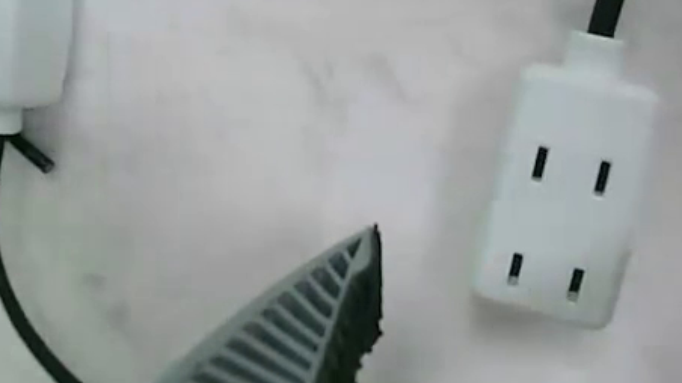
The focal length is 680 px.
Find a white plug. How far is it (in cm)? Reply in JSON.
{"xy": [566, 202], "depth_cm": 13.6}
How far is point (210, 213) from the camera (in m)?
0.169
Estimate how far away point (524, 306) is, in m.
0.140
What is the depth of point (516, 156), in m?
0.138
